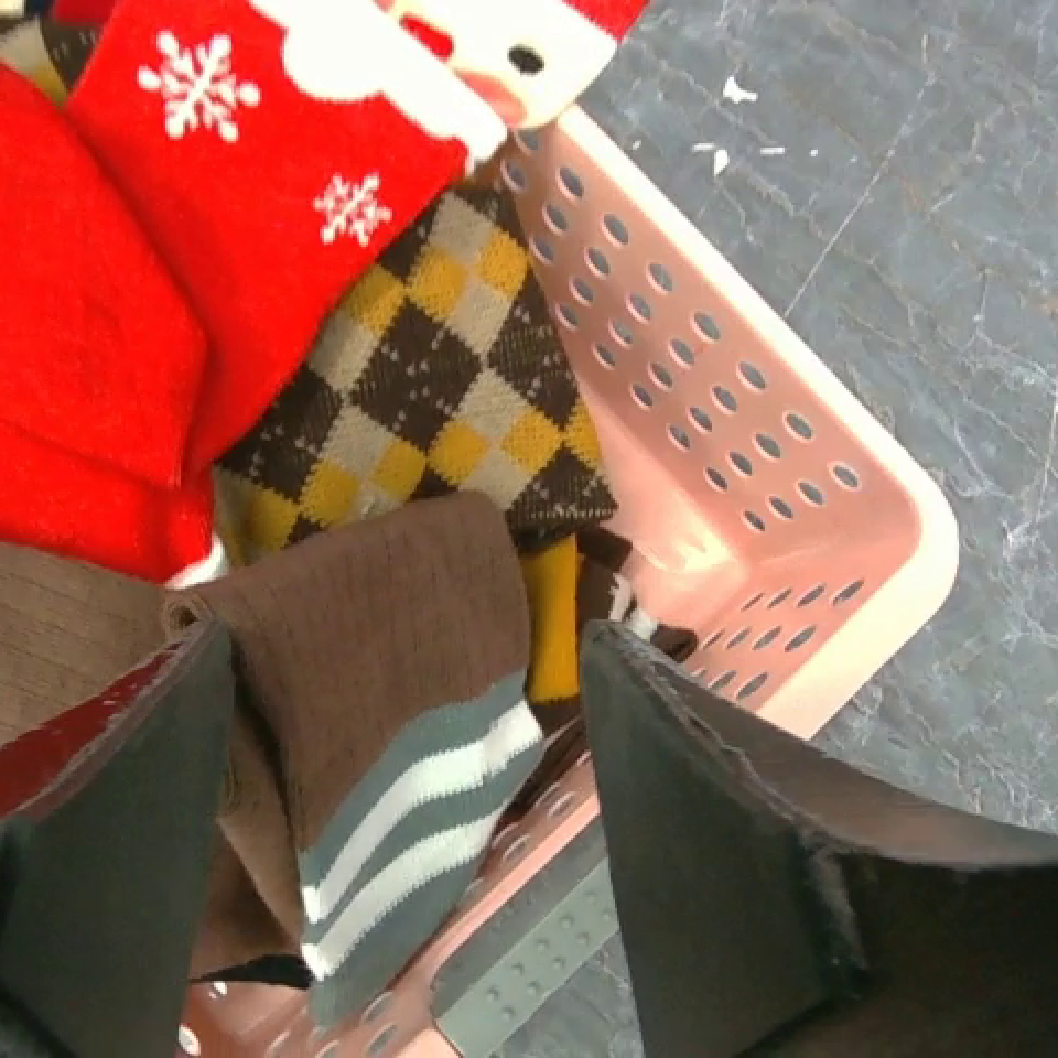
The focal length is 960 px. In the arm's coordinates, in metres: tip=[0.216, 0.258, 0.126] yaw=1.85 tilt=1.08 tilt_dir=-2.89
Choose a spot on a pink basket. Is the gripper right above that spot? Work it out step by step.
Pink basket: at (787, 519)
Going straight down, the gripper lands at: (399, 652)
Offset right in the image ≈ 0.098 m
Offset up in the image ≈ 0.035 m
Image right, in the arm's axes = (cos(yaw), sin(yaw)) = (cos(1.85), sin(1.85)) = (-0.276, 0.961)
Image up, in the arm's axes = (-sin(yaw), cos(yaw)) = (-0.961, -0.276)
Move = offset right × image right + offset up × image up = 0.098 × (-0.276, 0.961) + 0.035 × (-0.961, -0.276) = (-0.061, 0.085) m
Target = tip + move = (0.216, 0.258) + (-0.061, 0.085) = (0.155, 0.343) m
Distance to move = √((-0.061)² + 0.085²) = 0.105 m
Lined up (within 0.02 m)? 0.105 ≥ 0.02, so no
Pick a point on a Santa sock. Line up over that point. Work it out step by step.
Santa sock: at (281, 137)
Going straight down, the gripper lands at: (399, 652)
Offset right in the image ≈ -0.024 m
Offset up in the image ≈ 0.098 m
Image right, in the arm's axes = (cos(yaw), sin(yaw)) = (cos(1.85), sin(1.85)) = (-0.276, 0.961)
Image up, in the arm's axes = (-sin(yaw), cos(yaw)) = (-0.961, -0.276)
Move = offset right × image right + offset up × image up = -0.024 × (-0.276, 0.961) + 0.098 × (-0.961, -0.276) = (-0.088, -0.050) m
Target = tip + move = (0.216, 0.258) + (-0.088, -0.050) = (0.128, 0.208) m
Distance to move = √((-0.088)² + (-0.050)²) = 0.101 m
Lined up to begin with (within 0.02 m)? 0.101 ≥ 0.02, so no
